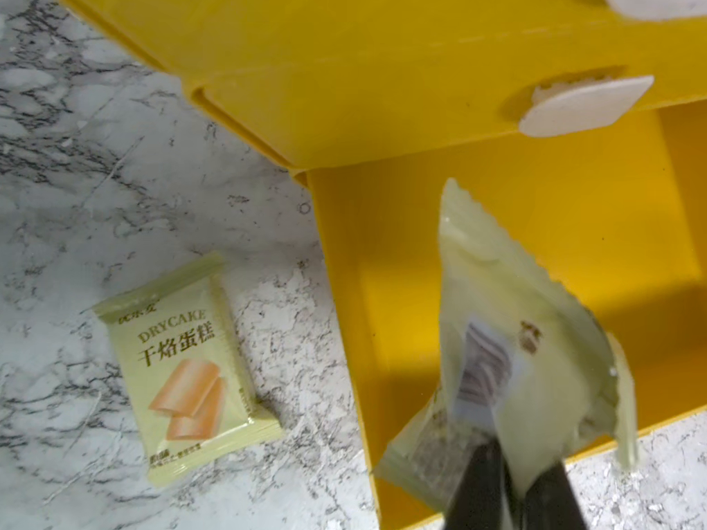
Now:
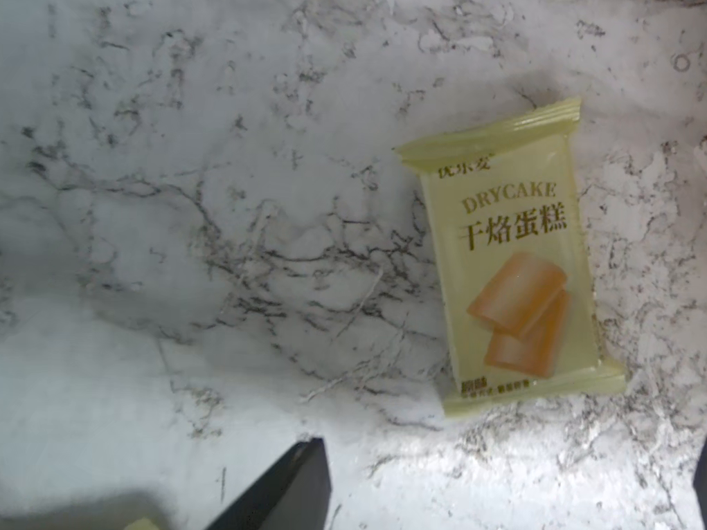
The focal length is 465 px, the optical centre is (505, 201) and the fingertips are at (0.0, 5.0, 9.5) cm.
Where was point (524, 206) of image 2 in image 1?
[185, 329]
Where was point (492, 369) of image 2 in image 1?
[173, 442]
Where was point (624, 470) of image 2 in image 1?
[300, 489]
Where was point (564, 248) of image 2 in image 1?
[216, 350]
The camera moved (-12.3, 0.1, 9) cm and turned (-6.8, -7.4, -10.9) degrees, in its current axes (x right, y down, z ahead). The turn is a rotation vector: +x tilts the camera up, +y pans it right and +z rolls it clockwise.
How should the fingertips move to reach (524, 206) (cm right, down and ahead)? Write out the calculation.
Same point in image 1: (185, 329)
Lens distortion: small
Without the rotation = (185, 329) rotated by (6.8, 7.4, 10.9) degrees = (260, 213)
Disparity in x = 260 - 524 = -264 px
Pixels from centre = 260 - 505 = -245 px
Depth = (focal length · move right - pixels from centre · move ahead) / disparity = (465 · (-12.3) - (-245) · 9) / (-264) = (-5719.5 - (-2205)) / (-264) = -3514.5 / (-264) = 13.3 cm
Right of the camera = (x - centre x) · depth / focal length = (524 - 505) · 13.3 / 465 = 0.5 cm
Down from the camera = (y - centre y) · depth / focal length = (206 - 201) · 13.3 / 465 = 0.1 cm
Offset = (right, down, depth) - fingertips = (0.5, 0.1, 13.3) - (0.0, 5.0, 9.5) = (0.5, -4.9, 3.8) cm
Is that point where the fingertips would close? no
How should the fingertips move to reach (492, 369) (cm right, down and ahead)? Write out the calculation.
Same point in image 1: (173, 442)
Lens distortion: small
Without the rotation = (173, 442) rotated by (6.8, 7.4, 10.9) degrees = (239, 308)
Disparity in x = 239 - 492 = -253 px
Pixels from centre = 239 - 505 = -266 px
Depth = (focal length · move right - pixels from centre · move ahead) / disparity = (465 · (-12.3) - (-266) · 9) / (-253) = (-5719.5 - (-2394)) / (-253) = -3325.5 / (-253) = 13.1 cm
Right of the camera ≈ -0.4 cm
Down from the camera ≈ 4.5 cm
Offset = (right, down, depth) - fingertips = (-0.4, 4.5, 13.1) - (0.0, 5.0, 9.5) = (-0.4, -0.5, 3.6) cm
Is that point where the fingertips would close? no
